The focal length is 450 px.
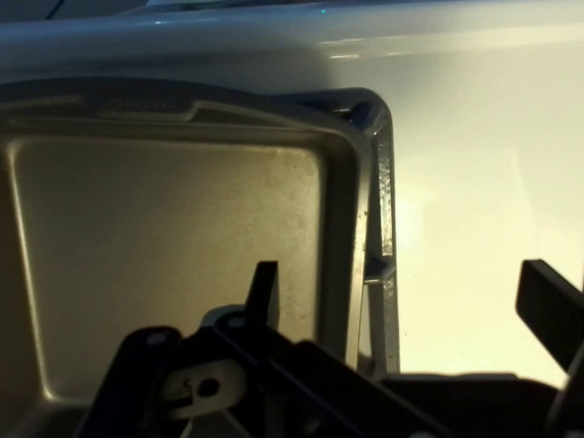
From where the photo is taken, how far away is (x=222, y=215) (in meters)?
0.276

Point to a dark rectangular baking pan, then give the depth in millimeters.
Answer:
[168,231], 281 millimeters

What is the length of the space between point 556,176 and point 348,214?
163mm

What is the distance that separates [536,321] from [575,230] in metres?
0.201

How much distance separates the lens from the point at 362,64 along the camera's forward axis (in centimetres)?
27.3

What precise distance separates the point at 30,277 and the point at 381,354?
244 mm

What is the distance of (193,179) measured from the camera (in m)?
0.270

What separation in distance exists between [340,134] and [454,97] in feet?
0.363

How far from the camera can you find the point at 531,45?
0.269 metres

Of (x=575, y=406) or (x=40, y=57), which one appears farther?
(x=40, y=57)

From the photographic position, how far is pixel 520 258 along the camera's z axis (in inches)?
12.17

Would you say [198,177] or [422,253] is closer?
[198,177]

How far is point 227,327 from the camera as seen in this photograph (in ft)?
0.372

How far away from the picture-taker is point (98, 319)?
300mm

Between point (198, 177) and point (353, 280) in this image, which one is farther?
point (198, 177)

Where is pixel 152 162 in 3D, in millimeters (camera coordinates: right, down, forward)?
(-82, -34, 269)

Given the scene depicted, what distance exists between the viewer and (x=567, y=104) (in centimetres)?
27.9

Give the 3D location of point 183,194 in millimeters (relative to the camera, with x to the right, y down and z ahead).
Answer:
(-65, -15, 273)

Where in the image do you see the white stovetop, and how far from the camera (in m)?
(466, 201), 0.298 m
